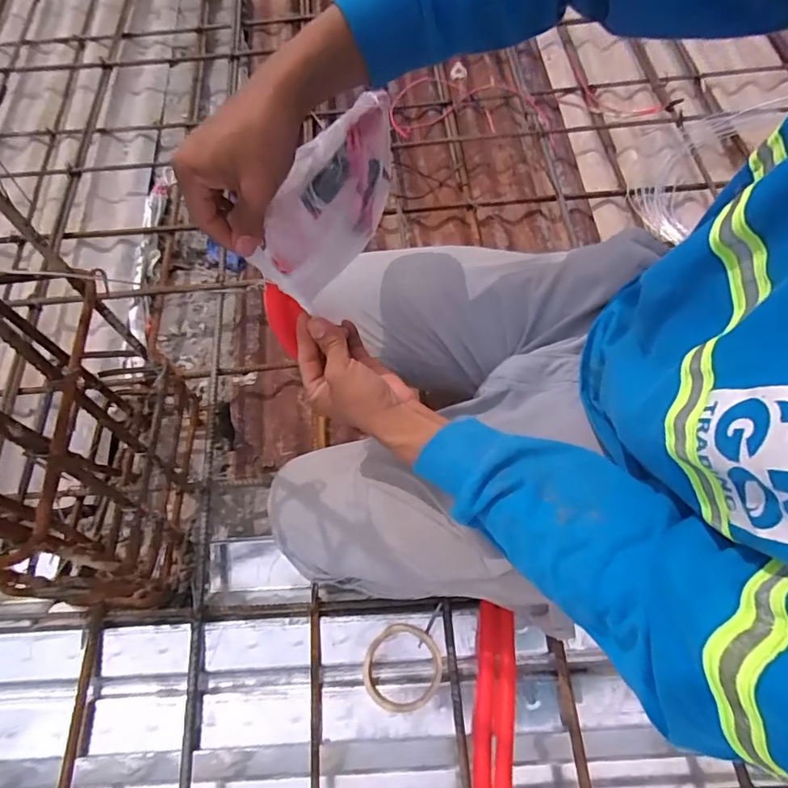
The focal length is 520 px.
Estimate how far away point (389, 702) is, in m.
0.595
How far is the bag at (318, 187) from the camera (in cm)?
43.2
